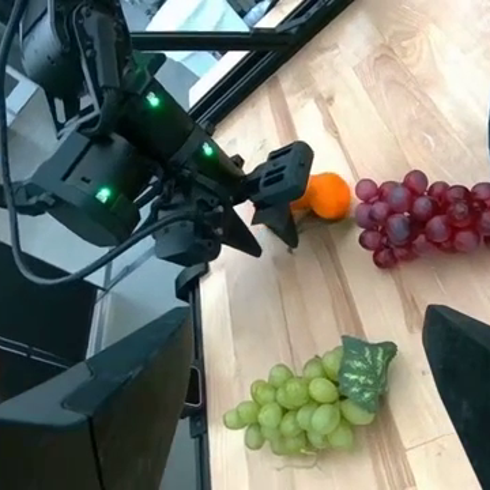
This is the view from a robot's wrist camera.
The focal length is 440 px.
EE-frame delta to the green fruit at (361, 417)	Right: 0.053 metres; down: 0.152 metres; forward: 0.137 metres
